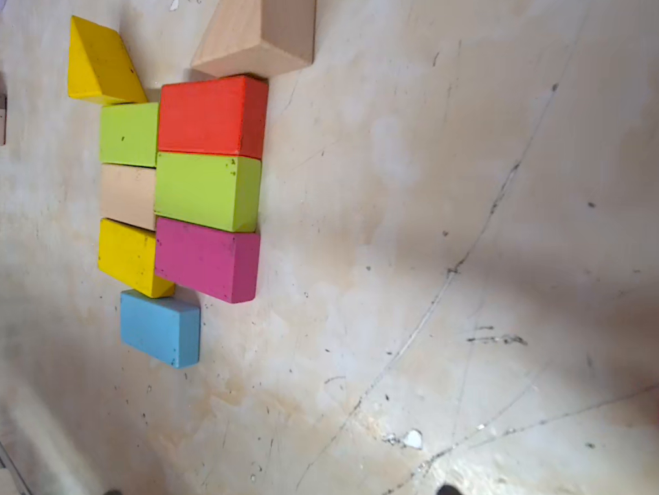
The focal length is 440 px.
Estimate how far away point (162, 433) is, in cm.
25.9
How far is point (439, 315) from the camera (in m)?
0.143
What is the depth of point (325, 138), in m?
0.169
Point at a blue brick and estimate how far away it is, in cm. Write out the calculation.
Location: (162, 328)
Endpoints: (154, 357), (164, 297)
Size in pixels = sqrt((164 - 154)**2 + (357 - 297)**2) = 61 px
Actual size ~ 3.1 cm
Distance from the camera = focal length * actual size / size in pixels = 440 * 3.1 / 61 = 22.4 cm
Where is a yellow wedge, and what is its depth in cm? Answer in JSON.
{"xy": [101, 60], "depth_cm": 24.0}
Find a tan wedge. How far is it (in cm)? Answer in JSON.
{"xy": [263, 18], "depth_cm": 14.9}
